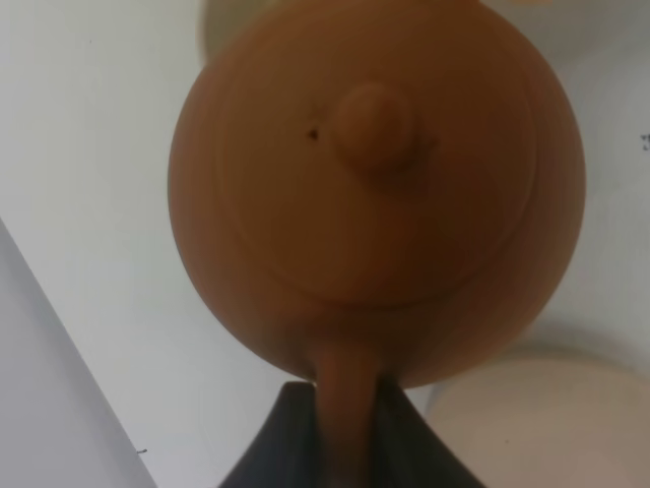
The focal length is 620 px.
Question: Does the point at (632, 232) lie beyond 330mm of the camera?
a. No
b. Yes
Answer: a. No

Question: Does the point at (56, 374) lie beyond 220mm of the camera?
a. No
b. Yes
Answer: b. Yes

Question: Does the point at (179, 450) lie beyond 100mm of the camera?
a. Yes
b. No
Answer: a. Yes

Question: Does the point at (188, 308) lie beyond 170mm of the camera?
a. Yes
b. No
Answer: a. Yes

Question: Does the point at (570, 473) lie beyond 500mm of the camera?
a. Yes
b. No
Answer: b. No

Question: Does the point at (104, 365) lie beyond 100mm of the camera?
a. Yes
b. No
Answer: a. Yes

